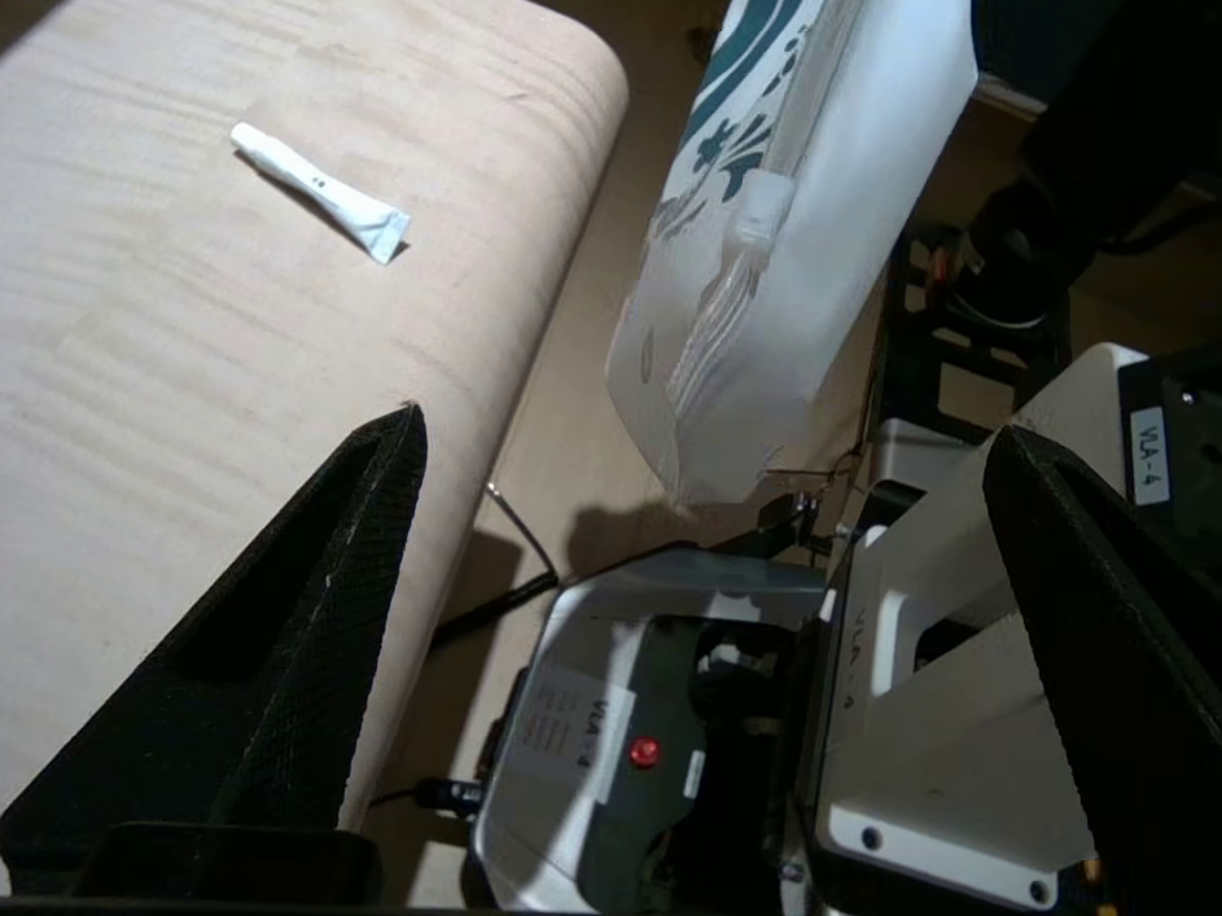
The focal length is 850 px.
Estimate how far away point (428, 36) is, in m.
0.37
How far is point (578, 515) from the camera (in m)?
1.11
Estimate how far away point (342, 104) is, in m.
0.34
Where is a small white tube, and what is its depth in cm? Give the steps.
Pixel: (319, 193)
Endpoints: (242, 122), (402, 246)
Apparent size = sqrt((402 - 242)^2 + (246 - 122)^2) = 202 px
Actual size: about 7.5 cm
Depth = focal length * actual size / apparent size = 850 * 7.5 / 202 = 31.6 cm
